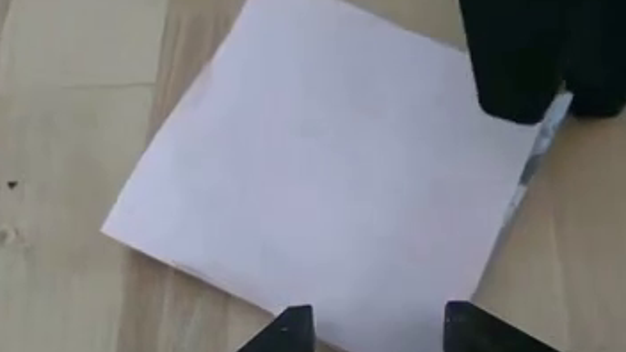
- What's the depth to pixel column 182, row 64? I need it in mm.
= 150
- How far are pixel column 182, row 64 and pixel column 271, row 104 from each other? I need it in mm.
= 27
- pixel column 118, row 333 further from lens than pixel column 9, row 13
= No.
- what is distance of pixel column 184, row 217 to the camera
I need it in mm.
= 129
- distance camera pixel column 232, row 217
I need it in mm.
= 128
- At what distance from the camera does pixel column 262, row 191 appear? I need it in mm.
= 130
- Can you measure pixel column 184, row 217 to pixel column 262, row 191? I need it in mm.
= 18
